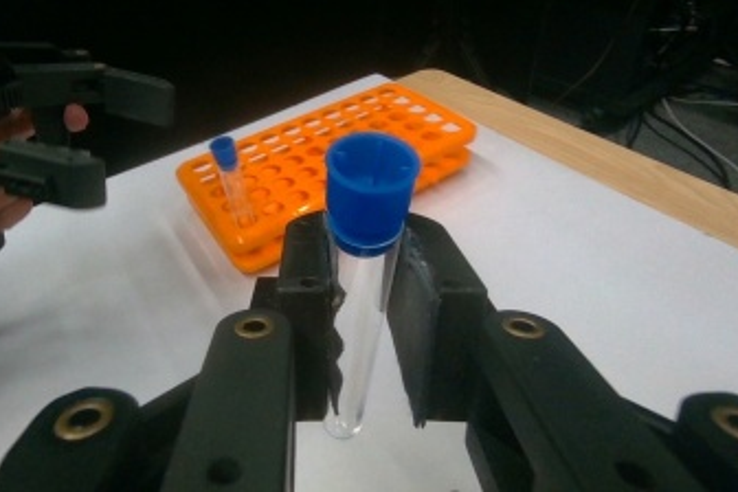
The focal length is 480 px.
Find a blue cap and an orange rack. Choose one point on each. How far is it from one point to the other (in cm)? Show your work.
Blue cap: at (374, 163), depth ~ 7.4 cm
Orange rack: at (284, 168), depth ~ 39.8 cm
Offset across the image ~ 5.2 cm
Depth offset = 39.8 - 7.4 = 32.4 cm
Total distance = sqrt(offset across the image**2 + depth offset**2) = sqrt(5.2**2 + 32.4**2) = 32.8 cm
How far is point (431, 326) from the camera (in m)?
0.075
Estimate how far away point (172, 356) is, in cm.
32.6
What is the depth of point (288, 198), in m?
0.368
